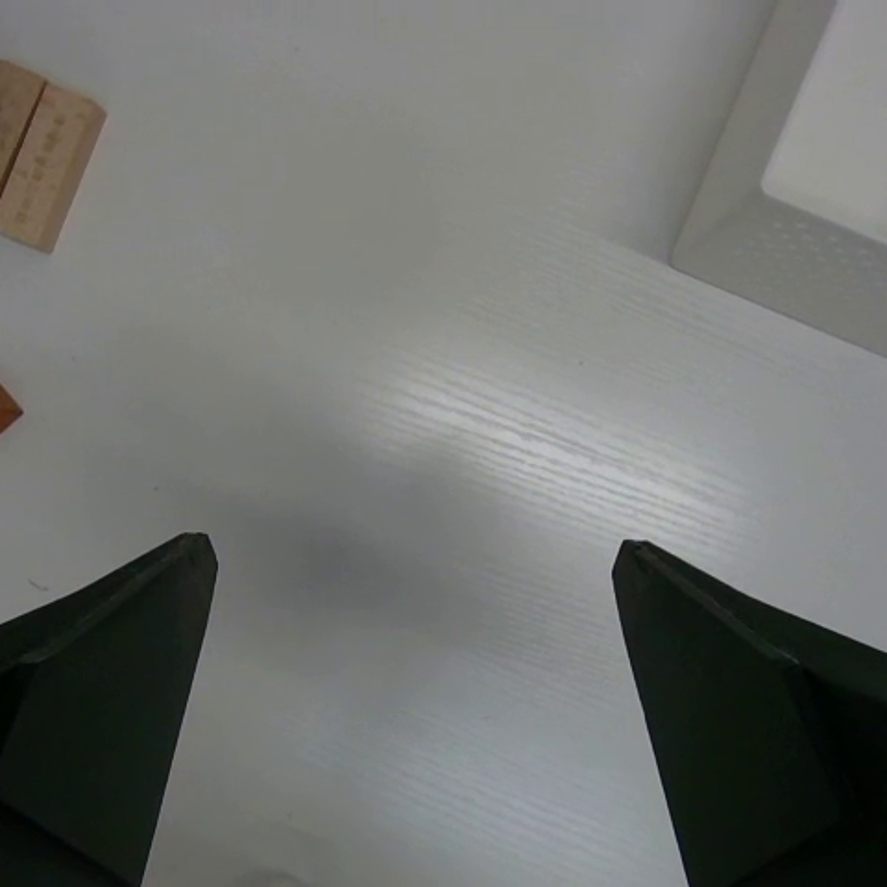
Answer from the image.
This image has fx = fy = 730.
Input: If a hook dragged the white perforated tray at pixel x=849, y=170 horizontally until it lined up with the picture's centre, would it move right or left?
Output: left
Input: Would you need to add to the white perforated tray at pixel x=849, y=170's x-coordinate to reach the centre's x?
Output: no
